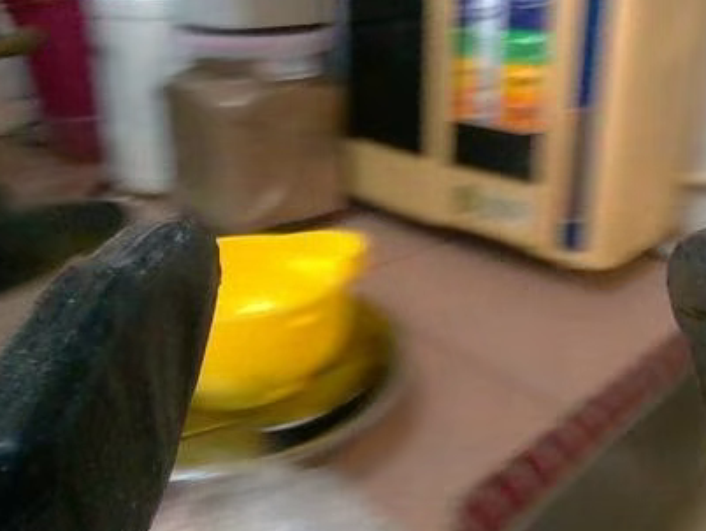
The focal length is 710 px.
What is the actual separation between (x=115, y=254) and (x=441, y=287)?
0.370 meters

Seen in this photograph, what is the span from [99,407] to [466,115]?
399 mm

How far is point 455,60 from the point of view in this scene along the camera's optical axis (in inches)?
17.12

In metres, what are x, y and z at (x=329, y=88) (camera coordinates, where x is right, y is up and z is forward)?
(-0.017, 0.124, 0.489)

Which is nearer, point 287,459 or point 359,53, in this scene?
point 287,459

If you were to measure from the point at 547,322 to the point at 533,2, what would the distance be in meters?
0.182

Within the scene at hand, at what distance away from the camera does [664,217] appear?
1.483 ft

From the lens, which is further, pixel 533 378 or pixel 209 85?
pixel 209 85

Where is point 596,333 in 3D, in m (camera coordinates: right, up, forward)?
(0.135, -0.037, 0.389)

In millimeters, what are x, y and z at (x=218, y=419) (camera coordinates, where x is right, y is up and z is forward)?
(-56, -63, 298)

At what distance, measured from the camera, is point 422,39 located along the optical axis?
44.9cm

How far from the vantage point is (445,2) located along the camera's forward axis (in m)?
0.429

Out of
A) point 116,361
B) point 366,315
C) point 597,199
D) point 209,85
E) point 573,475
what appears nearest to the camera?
point 116,361

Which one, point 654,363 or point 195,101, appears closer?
point 654,363

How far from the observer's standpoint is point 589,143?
0.389 metres

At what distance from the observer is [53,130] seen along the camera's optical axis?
0.673 metres

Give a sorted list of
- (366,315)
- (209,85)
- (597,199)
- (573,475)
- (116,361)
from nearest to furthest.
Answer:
(116,361)
(573,475)
(366,315)
(597,199)
(209,85)

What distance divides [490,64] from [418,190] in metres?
0.106

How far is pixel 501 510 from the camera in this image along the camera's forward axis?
0.279 metres

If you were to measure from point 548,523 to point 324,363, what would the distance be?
0.118 m

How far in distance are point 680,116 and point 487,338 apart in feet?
0.616

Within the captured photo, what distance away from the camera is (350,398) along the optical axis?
0.310 meters

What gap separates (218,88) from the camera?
1.536ft
